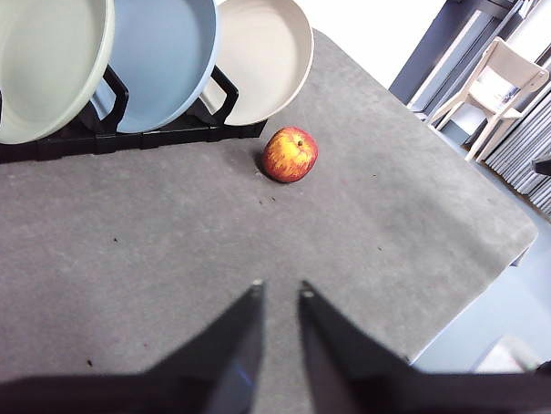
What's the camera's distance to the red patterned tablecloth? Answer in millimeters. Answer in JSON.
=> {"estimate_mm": null}
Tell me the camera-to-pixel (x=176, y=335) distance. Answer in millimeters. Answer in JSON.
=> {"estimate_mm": 356}
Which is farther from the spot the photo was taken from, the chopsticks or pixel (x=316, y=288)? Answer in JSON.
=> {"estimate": null}
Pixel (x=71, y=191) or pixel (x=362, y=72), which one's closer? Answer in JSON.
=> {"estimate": "pixel (x=71, y=191)"}
